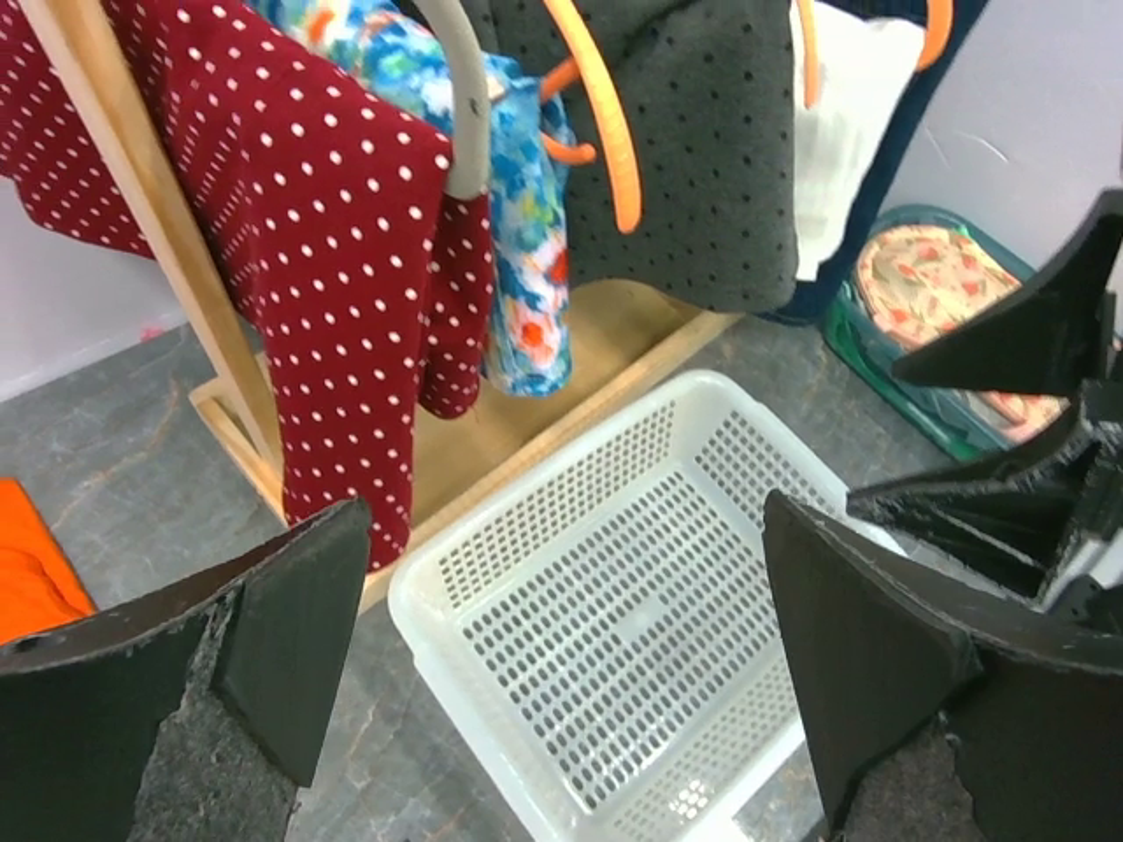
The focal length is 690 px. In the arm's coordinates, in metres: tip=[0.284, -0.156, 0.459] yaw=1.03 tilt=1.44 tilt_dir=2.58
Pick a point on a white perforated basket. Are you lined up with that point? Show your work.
White perforated basket: at (422, 597)
Spot straight below the gripper: (501, 737)
Gap right in the picture ≈ -0.062 m
Gap up in the picture ≈ 0.094 m
Picture right, in the arm's axes = (cos(yaw), sin(yaw)) = (cos(1.03), sin(1.03)) = (0.515, 0.857)
Picture up, in the arm's axes = (-sin(yaw), cos(yaw)) = (-0.857, 0.515)
Move = gap right × picture right + gap up × picture up = -0.062 × (0.515, 0.857) + 0.094 × (-0.857, 0.515) = (-0.112, -0.005) m
New position = tip + move = (0.284, -0.156) + (-0.112, -0.005) = (0.172, -0.161) m
Length of the move = √((-0.112)² + (-0.005)²) = 0.112 m
Lined up (within 0.02 m)? 0.112 ≥ 0.02, so no
